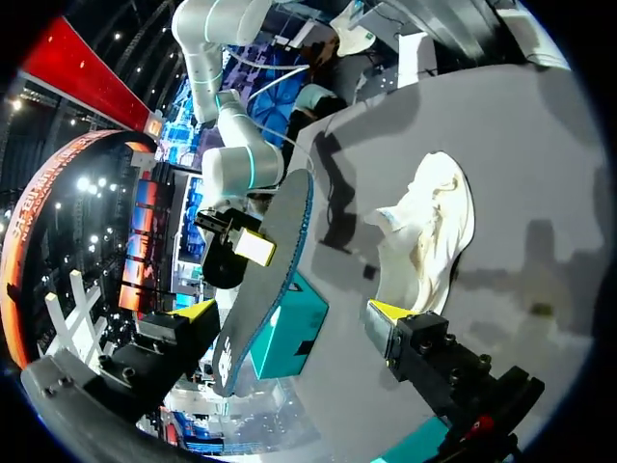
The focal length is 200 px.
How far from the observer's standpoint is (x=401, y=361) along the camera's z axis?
66mm

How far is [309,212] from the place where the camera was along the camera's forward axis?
151 mm

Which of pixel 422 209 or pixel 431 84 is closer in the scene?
pixel 422 209

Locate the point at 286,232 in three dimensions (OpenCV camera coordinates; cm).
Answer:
(-1.2, 0.1, 16.2)

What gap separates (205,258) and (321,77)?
136.13 inches

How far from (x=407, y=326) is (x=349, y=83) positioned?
8.657 ft

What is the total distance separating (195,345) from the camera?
71mm

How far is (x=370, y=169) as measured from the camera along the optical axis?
0.47m

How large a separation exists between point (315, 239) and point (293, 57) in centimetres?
310.3

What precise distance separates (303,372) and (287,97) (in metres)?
2.92

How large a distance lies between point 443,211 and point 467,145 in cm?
15.1

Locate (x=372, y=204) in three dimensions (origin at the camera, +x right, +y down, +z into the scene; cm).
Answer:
(16.2, -6.0, 45.1)

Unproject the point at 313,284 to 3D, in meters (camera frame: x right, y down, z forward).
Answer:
(0.035, 0.162, 0.610)

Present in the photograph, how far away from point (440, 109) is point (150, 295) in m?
7.62

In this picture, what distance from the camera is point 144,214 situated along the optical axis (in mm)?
4856

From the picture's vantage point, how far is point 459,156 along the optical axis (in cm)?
25.8

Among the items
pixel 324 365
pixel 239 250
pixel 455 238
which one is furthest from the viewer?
pixel 324 365

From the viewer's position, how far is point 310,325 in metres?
0.51

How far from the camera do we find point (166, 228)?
5.26 metres

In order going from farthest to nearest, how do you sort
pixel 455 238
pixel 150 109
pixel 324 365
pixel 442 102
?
pixel 150 109, pixel 324 365, pixel 442 102, pixel 455 238

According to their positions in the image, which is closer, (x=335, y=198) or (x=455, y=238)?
(x=455, y=238)

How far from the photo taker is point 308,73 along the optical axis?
2.57 metres
